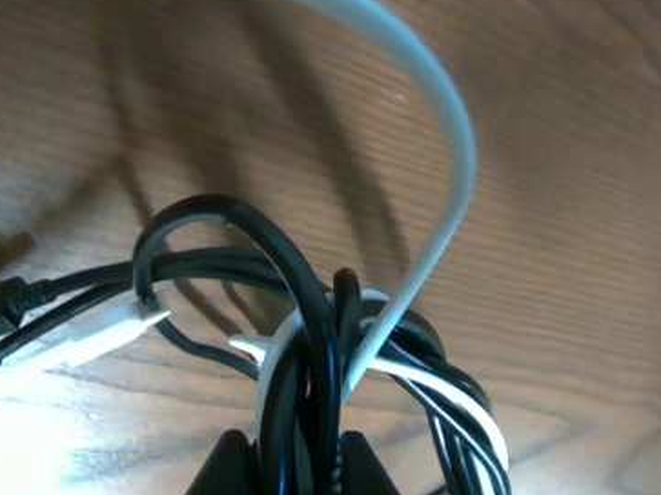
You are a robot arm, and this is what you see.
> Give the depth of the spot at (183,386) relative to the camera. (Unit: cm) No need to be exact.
20 cm, roughly.
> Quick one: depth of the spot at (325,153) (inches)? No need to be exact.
Roughly 8 in.
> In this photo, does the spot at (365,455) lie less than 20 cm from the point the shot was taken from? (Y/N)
Y
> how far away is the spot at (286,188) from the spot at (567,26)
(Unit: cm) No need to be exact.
roughly 15 cm
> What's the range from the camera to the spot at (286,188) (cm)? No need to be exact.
Around 20 cm.
